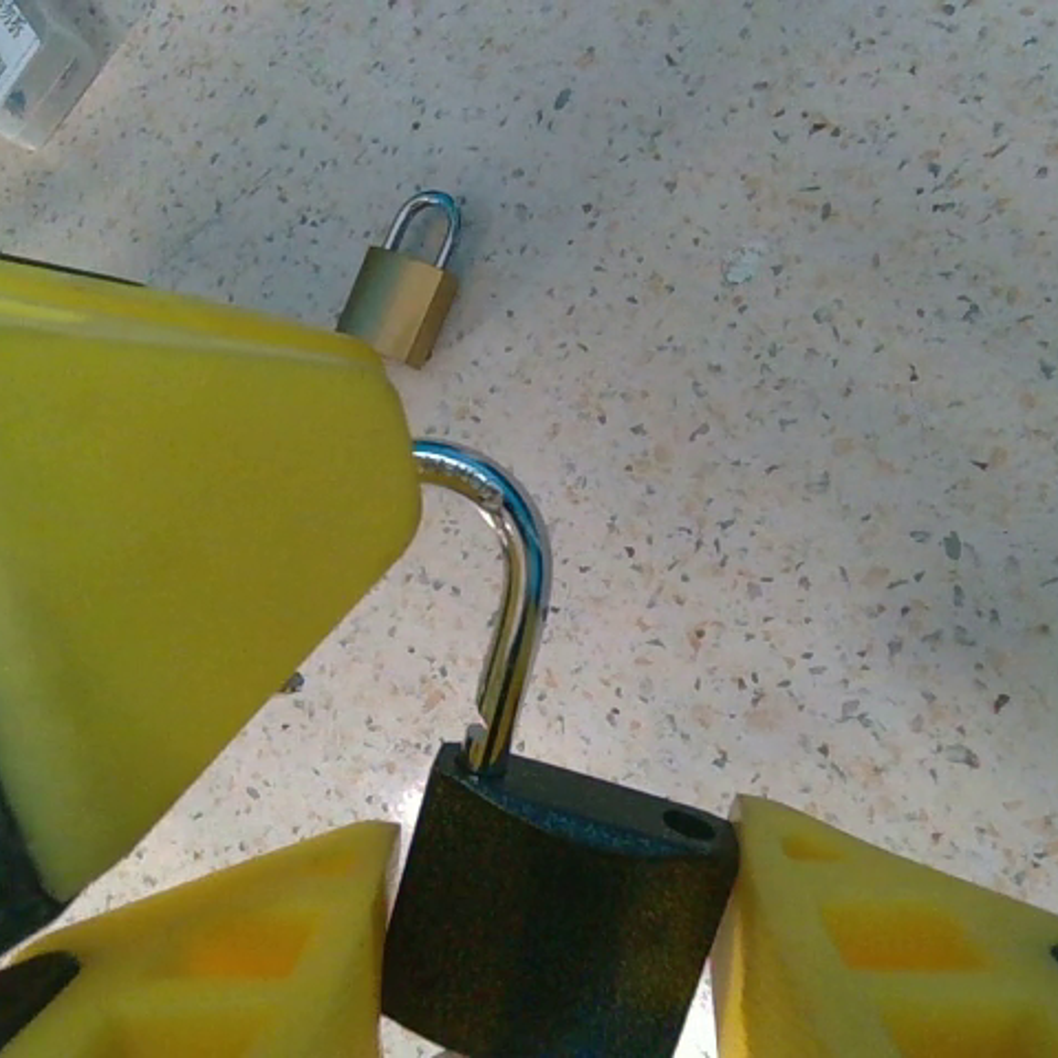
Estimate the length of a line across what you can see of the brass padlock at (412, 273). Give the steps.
Physical size ≈ 2.4 cm
Opposite edges: (367, 255), (457, 292)
Size in the image = √((457 − 367)² + (292 − 255)²) = 97 px
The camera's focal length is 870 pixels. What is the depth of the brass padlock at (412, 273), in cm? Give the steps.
Distance = focal length × physical size ÷ size in the image = 870 × 2.4 ÷ 97 = 21.5 cm
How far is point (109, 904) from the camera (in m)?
0.238
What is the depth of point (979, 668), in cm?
15.7
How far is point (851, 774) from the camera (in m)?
0.164
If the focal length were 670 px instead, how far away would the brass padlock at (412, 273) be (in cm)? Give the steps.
Distance = focal length × physical size ÷ size in the image = 670 × 2.4 ÷ 97 = 16.6 cm
